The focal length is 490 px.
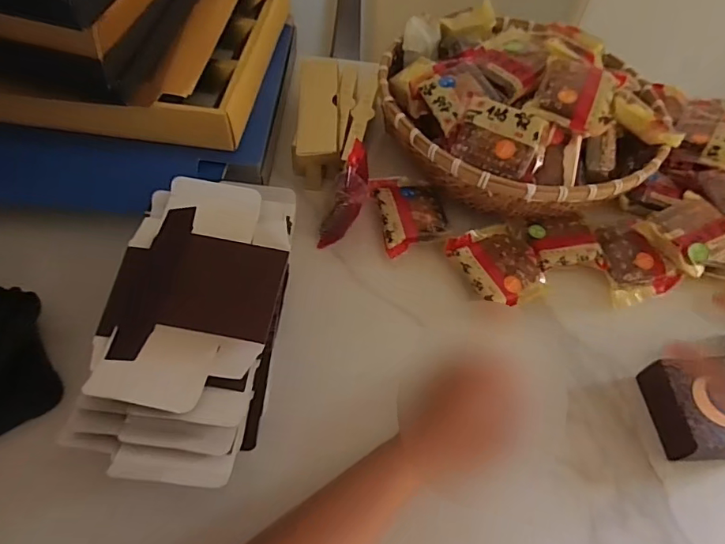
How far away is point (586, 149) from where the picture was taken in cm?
56.3

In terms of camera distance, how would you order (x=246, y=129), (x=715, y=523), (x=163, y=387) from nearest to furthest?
(x=163, y=387)
(x=715, y=523)
(x=246, y=129)

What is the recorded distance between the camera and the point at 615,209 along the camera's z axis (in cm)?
62.9

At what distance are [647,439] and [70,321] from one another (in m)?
0.585

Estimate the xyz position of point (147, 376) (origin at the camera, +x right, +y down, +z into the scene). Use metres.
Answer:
(-0.161, 0.078, 0.366)

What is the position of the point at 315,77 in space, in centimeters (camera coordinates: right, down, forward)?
(-6.2, -25.7, 64.7)

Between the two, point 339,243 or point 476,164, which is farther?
point 339,243

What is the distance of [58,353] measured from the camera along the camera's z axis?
1.571 feet

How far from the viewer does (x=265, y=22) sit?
632mm

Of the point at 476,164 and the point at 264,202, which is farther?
the point at 476,164

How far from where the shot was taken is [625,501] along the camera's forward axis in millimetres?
447

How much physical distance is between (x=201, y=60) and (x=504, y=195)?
375 mm

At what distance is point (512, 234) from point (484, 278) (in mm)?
88

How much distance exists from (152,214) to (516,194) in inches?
14.34

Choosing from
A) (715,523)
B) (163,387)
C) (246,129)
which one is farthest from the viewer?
(246,129)

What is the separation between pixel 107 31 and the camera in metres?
0.448

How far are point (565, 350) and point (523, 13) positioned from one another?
2.704ft

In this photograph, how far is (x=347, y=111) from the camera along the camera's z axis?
63.9cm

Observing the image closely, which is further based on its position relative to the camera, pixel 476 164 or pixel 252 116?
pixel 252 116

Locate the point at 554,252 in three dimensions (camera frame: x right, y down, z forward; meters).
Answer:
(0.218, -0.022, 0.556)

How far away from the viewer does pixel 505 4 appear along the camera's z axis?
1.037 metres

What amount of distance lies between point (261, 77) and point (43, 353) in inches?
15.60

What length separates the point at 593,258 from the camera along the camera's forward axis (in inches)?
21.94
